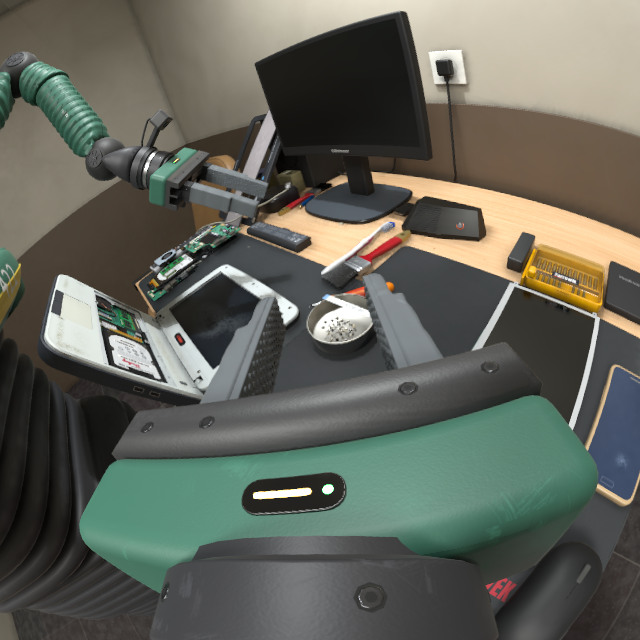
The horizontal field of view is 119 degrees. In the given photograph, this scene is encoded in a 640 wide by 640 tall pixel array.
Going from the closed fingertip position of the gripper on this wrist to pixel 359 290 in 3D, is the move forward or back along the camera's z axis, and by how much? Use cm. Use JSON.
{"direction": "forward", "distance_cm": 24.2}

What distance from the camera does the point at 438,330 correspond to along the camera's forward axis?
0.363 metres

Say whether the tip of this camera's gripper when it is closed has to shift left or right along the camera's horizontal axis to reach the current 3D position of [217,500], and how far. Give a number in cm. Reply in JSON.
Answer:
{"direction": "left", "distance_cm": 2.1}

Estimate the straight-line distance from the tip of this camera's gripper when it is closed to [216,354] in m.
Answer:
0.285

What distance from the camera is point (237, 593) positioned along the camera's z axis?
1.04 inches

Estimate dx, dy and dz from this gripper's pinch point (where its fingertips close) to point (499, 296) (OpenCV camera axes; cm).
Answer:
(24.4, -2.2, 18.8)

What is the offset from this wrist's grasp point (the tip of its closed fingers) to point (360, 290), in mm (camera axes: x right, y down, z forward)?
(55, -31, 242)

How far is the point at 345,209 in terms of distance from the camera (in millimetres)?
651

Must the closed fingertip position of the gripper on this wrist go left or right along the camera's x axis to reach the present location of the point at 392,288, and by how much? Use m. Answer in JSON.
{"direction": "right", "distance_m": 0.099}

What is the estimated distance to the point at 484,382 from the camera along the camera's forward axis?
6.1cm

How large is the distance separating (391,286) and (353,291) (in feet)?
0.177

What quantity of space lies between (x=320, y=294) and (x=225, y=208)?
19.1 centimetres

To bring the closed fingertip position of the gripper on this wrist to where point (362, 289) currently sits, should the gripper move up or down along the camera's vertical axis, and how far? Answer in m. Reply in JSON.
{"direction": "up", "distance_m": 0.033}

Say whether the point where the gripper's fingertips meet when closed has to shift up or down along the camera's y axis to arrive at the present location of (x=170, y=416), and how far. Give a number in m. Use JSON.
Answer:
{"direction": "down", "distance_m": 0.037}

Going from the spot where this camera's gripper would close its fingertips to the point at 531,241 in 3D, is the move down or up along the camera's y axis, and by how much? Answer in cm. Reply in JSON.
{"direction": "up", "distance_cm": 11.7}

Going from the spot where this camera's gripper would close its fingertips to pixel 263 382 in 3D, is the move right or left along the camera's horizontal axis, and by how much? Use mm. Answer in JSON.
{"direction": "left", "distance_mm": 25}

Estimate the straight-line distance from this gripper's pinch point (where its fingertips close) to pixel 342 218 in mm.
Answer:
489

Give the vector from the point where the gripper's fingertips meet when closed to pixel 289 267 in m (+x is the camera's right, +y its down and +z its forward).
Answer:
(-0.057, -0.085, 0.365)

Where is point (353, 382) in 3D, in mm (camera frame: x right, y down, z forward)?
(8, 15, 74)
